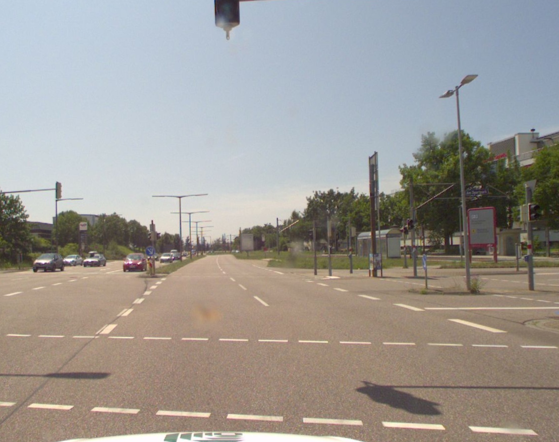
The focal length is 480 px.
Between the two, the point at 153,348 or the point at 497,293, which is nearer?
the point at 153,348

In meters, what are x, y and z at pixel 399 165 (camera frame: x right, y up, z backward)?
(14.78, 6.95, -66.67)

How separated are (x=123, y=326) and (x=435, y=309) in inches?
309

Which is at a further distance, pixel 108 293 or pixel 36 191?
pixel 36 191

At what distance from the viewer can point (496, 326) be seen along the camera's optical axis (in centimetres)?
1019

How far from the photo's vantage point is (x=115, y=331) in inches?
351

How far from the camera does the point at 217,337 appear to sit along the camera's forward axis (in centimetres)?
846

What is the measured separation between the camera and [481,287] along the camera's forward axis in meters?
19.6

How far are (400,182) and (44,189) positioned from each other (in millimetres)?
46640

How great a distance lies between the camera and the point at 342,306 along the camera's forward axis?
43.1 feet

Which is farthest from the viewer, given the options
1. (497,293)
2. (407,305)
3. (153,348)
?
(497,293)

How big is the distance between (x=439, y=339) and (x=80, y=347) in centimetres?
603

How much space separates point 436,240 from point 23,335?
7650 cm

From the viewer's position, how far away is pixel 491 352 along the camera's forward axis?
7.62m

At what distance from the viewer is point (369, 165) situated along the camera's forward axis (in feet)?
90.5

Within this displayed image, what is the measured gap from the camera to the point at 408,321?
1070 cm

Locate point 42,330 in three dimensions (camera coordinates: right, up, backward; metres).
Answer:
(-4.79, -2.17, -8.91)

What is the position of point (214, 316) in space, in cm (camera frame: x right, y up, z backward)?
(-161, -224, -1121)

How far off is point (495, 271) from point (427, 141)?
135 feet

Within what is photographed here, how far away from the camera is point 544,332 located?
949cm

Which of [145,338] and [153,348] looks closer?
[153,348]

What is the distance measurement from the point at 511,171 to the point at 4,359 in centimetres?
6733

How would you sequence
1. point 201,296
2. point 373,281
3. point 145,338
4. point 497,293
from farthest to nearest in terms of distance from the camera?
1. point 373,281
2. point 497,293
3. point 201,296
4. point 145,338
